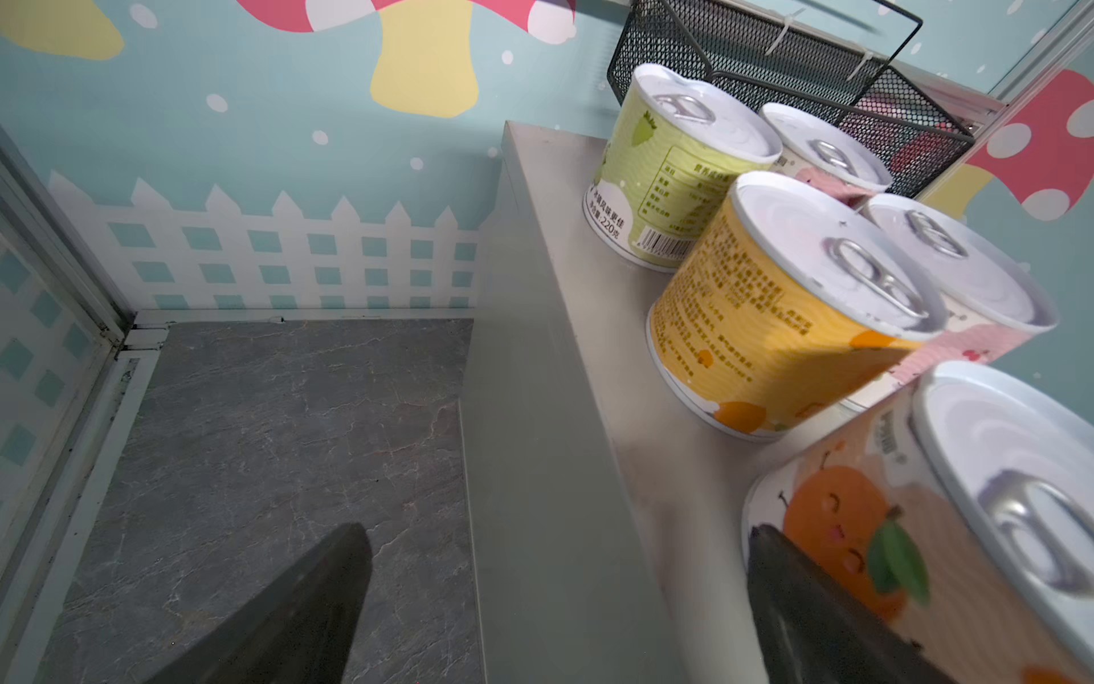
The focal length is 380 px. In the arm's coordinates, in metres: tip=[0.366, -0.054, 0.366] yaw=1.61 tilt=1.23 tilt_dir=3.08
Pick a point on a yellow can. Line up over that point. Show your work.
Yellow can: pixel (795, 305)
Spot straight below the gripper: (445, 668)
Gap right in the image ≈ 0.059 m
Gap up in the image ≈ 0.051 m
Image right, in the arm's axes = (cos(yaw), sin(yaw)) = (cos(1.61), sin(1.61)) = (-0.039, 0.999)
Image up, in the arm's axes = (-sin(yaw), cos(yaw)) = (-0.999, -0.039)
Move = gap right × image right + gap up × image up = 0.059 × (-0.039, 0.999) + 0.051 × (-0.999, -0.039) = (-0.053, 0.057) m
Target = tip + move = (0.366, -0.054) + (-0.053, 0.057) = (0.313, 0.003) m
Length of the move = √((-0.053)² + 0.057²) = 0.078 m
Lined up before moving (within 0.02 m)? 0.078 ≥ 0.02, so no
